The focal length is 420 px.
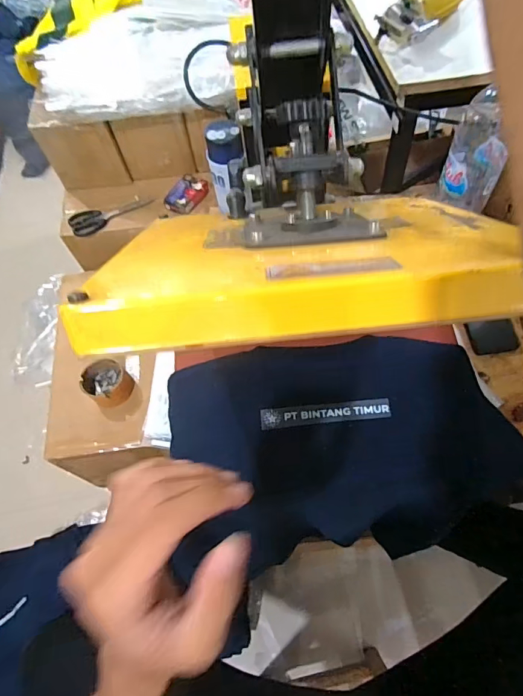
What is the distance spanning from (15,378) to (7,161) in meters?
1.075

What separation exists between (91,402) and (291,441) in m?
0.395

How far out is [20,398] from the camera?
4.816 ft

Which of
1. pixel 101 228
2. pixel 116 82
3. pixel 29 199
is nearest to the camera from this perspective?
pixel 116 82

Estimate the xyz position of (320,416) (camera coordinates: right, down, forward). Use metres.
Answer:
(0.078, 0.091, 0.525)

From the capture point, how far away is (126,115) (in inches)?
35.10

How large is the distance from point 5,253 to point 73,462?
1.442 metres

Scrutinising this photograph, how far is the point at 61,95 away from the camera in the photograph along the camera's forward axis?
90.4 cm

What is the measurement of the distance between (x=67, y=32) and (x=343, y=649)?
1.494m

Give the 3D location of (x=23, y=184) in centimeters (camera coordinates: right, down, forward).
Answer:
(-100.9, -68.1, 202.7)

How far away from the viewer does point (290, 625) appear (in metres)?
1.021

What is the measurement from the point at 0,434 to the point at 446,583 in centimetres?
144.4

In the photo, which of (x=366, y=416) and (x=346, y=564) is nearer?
(x=366, y=416)

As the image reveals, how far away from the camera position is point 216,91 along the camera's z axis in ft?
2.765

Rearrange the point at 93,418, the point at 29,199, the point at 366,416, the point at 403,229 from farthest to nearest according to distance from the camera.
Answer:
the point at 29,199 → the point at 93,418 → the point at 366,416 → the point at 403,229

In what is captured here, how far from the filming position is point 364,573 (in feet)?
3.387

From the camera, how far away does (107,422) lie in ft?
2.696

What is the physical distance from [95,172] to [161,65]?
0.829 ft

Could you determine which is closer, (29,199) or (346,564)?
(346,564)

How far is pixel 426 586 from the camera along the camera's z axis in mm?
950

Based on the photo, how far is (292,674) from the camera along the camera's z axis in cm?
96.2

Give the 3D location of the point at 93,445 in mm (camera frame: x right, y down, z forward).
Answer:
(-313, 193, 813)
